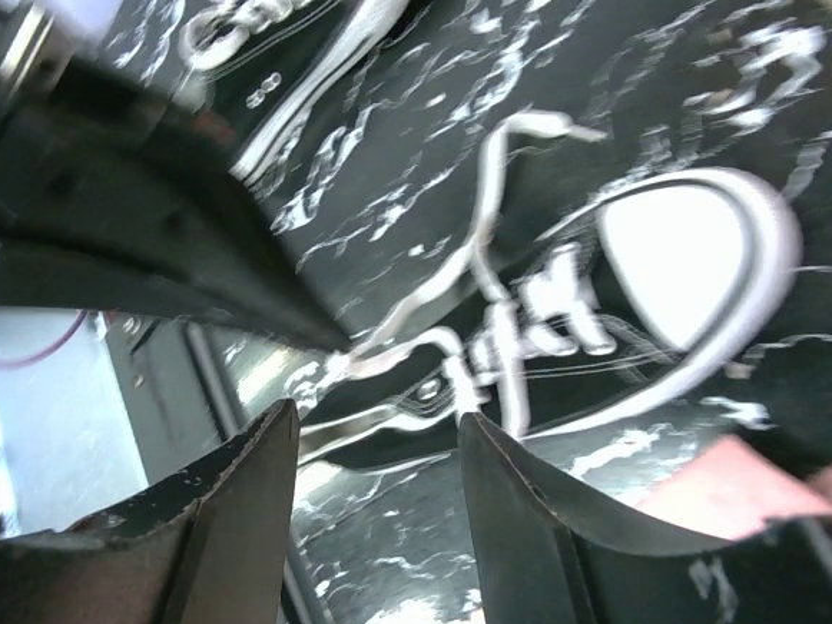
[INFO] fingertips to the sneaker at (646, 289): 13.7 centimetres
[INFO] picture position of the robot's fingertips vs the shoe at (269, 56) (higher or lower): lower
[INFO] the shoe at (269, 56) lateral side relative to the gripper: left
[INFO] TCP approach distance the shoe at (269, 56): 29.6 centimetres
